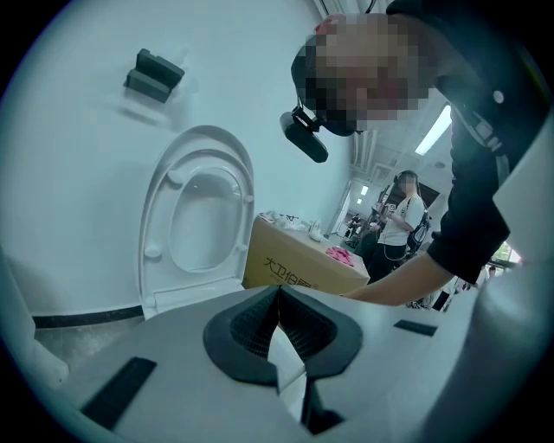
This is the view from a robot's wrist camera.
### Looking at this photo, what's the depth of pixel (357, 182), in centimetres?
Roughly 431 cm from the viewpoint.

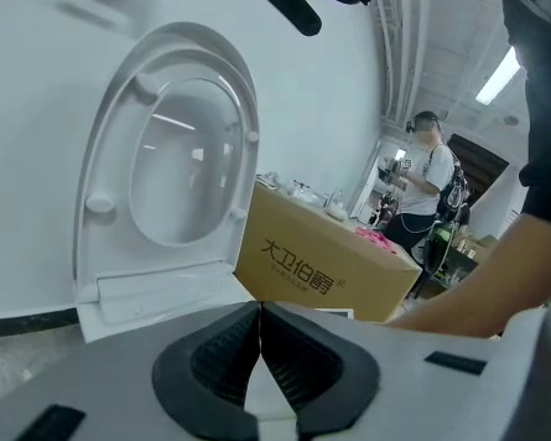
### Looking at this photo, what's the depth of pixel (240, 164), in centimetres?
Roughly 41 cm from the viewpoint.

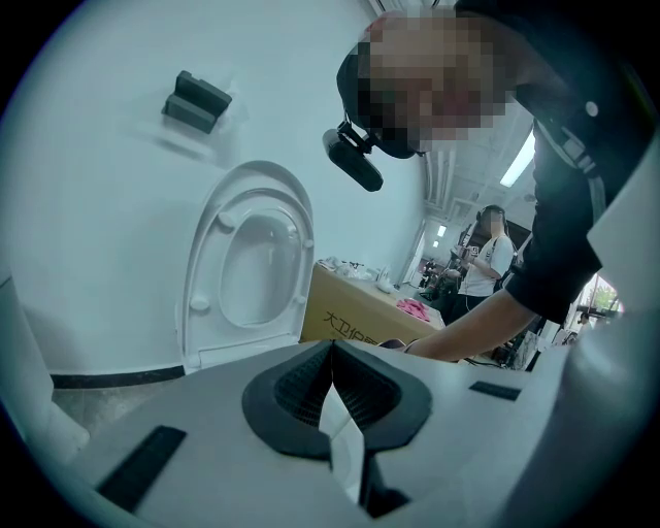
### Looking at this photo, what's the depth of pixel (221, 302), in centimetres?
Roughly 30 cm from the viewpoint.

